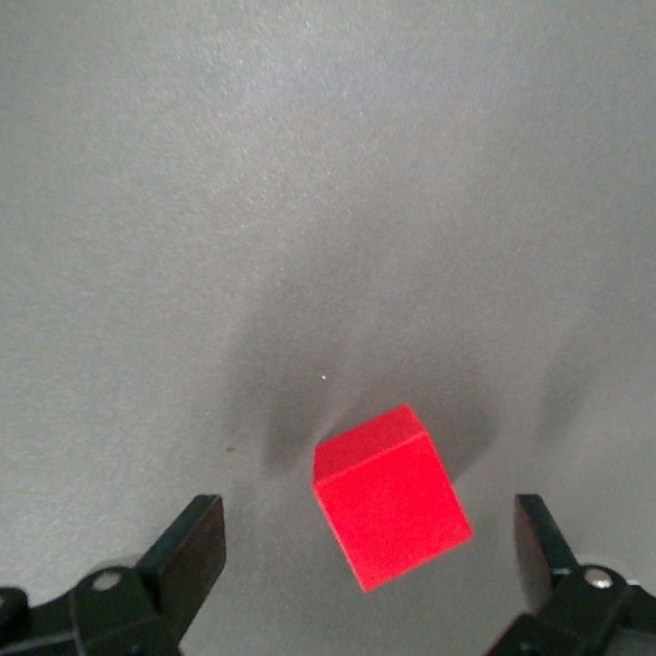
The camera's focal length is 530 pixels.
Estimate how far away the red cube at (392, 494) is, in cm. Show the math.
Physical size ≈ 3.3 cm
Endpoints: (330, 524), (446, 469)
Size in pixels = sqrt((446 - 330)^2 + (524 - 469)^2) = 128 px
Depth = focal length * physical size / size in pixels = 530 * 3.3 / 128 = 13.7 cm
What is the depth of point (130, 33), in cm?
16.3
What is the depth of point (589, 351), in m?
0.188
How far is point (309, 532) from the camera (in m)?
0.180
